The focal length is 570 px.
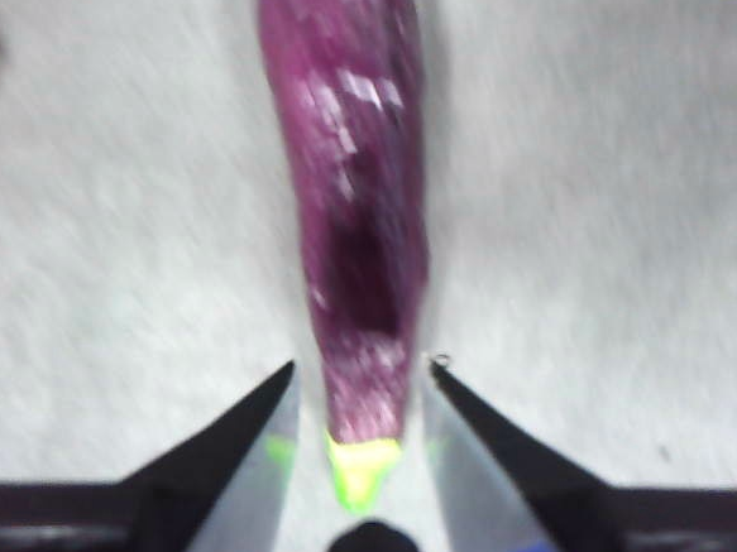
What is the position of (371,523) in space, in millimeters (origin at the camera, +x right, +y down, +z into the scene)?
(1, 82, 191)

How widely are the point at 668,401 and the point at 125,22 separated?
206 mm

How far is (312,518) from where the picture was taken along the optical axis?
0.192 m

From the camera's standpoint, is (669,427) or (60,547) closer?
(60,547)

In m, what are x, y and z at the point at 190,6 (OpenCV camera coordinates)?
(-0.055, -0.083, 0.175)

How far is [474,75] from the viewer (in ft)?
0.564

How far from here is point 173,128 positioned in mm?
180

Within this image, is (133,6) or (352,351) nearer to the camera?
(352,351)

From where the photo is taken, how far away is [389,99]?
137mm

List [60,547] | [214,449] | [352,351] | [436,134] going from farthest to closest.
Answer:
[436,134] → [352,351] → [214,449] → [60,547]

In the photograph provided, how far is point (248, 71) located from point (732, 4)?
14.5cm

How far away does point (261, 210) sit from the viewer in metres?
0.181

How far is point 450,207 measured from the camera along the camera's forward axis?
6.95 inches

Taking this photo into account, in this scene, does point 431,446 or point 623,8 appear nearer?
point 431,446

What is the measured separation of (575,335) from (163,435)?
13.8cm

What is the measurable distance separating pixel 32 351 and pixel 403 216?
5.35 inches

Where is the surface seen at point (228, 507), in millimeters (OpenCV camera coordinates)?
(-20, 32, 80)

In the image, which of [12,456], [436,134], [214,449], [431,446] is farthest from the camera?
[12,456]

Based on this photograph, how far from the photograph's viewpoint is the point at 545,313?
17.8cm

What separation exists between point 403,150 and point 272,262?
0.205ft

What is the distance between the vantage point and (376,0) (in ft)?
0.439

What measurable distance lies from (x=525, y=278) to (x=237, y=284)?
91mm

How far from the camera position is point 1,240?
187mm
